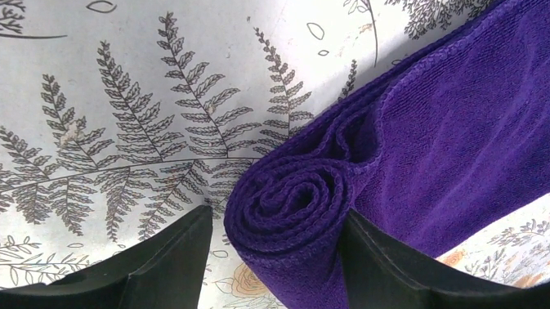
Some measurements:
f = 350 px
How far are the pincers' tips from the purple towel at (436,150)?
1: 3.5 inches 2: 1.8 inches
1
